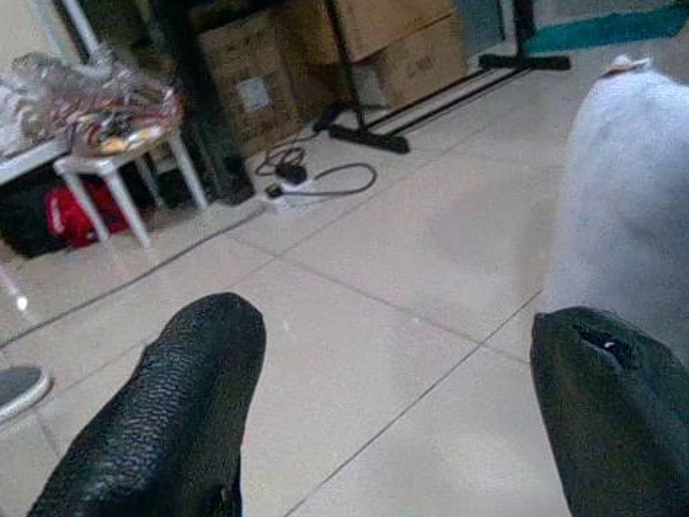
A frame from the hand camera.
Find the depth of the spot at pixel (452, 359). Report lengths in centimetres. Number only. 87.6
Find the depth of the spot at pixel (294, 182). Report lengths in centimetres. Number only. 150.7
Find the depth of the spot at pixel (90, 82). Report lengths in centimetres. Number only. 135.8
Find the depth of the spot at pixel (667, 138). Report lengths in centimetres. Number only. 49.5
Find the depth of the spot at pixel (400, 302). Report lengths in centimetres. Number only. 102.3
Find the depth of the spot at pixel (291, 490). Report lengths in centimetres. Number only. 76.0
